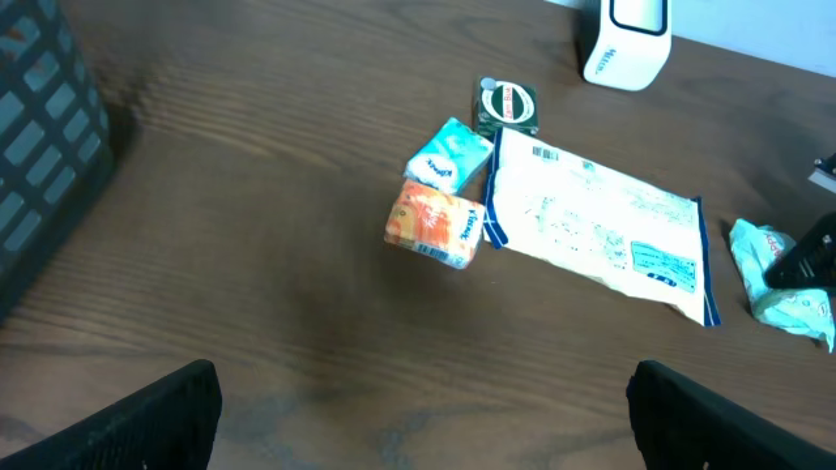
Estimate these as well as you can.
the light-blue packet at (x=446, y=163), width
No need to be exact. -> The light-blue packet at (x=446, y=163): about 2 inches.
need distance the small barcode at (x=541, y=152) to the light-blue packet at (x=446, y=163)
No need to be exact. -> 3 inches or so.
